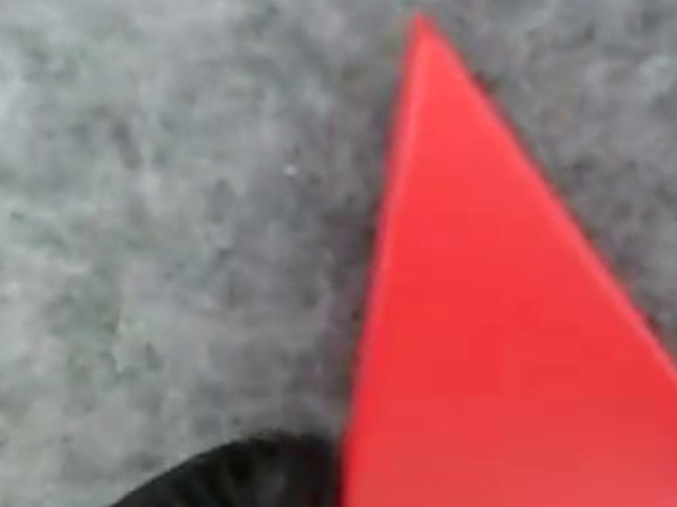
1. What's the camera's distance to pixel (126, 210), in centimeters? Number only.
11.1
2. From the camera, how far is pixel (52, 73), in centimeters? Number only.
10.5
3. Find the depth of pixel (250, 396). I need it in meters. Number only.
0.120
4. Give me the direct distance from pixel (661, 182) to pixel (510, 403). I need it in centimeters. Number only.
2.8
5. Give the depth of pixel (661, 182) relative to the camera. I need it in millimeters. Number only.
110
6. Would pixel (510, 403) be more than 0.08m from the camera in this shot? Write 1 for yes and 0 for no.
1
